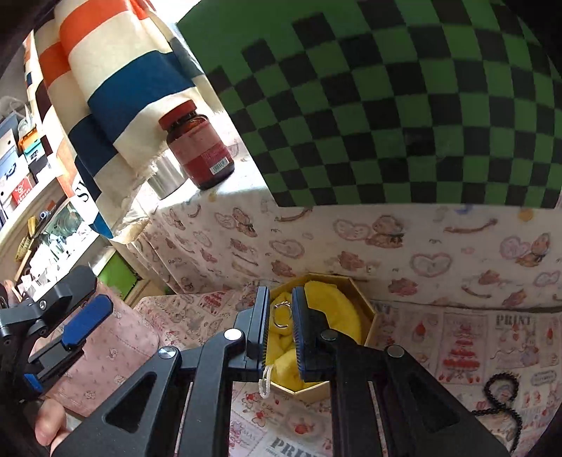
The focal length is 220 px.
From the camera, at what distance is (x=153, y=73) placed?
144mm

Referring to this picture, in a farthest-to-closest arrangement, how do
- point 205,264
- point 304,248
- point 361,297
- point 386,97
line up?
1. point 205,264
2. point 304,248
3. point 361,297
4. point 386,97

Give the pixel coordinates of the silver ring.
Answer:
[281, 315]

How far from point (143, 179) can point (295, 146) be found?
21.7 cm

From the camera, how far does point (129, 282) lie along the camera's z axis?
3.452 ft

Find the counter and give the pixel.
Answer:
[457,334]

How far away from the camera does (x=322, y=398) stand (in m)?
0.145

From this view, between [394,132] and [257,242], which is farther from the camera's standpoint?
[257,242]

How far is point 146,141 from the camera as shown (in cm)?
18.9

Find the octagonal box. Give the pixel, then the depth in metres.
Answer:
(369, 313), 0.161 metres

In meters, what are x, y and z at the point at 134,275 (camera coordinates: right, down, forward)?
(-0.909, 0.235, 1.099)

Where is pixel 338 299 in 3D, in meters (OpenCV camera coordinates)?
(0.052, 0.057, 0.188)

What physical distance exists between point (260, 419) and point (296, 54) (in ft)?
0.849

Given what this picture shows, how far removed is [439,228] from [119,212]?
32.8cm

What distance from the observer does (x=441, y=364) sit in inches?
4.89

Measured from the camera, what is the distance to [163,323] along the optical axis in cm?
30.2

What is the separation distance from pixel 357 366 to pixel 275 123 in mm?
105

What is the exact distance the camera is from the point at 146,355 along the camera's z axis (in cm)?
24.8

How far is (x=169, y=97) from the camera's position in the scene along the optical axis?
0.176 meters

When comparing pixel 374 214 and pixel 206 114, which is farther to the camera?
pixel 206 114
